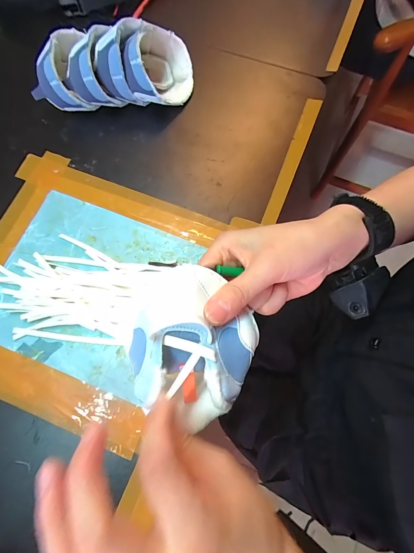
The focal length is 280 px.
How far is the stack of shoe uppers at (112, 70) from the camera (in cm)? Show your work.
Edges: (35, 69), (191, 60)
Actual size ≈ 22.0 cm
Size in pixels = √((191 − 35)² + (69 − 60)²) = 156 px
Depth = focal length × actual size ÷ size in pixels = 280 × 22.0 ÷ 156 = 39.5 cm
